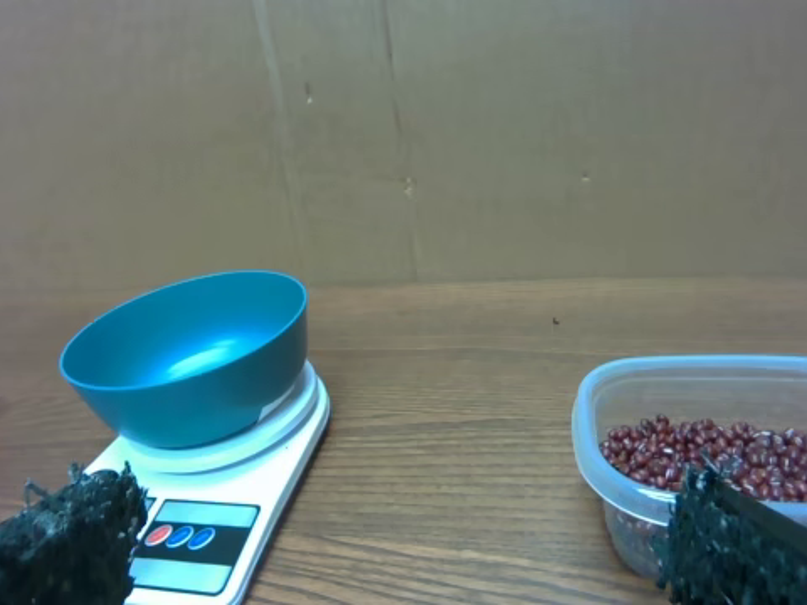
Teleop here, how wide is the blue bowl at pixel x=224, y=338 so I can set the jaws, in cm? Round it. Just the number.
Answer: 14
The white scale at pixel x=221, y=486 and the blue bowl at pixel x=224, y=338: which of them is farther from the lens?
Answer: blue bowl
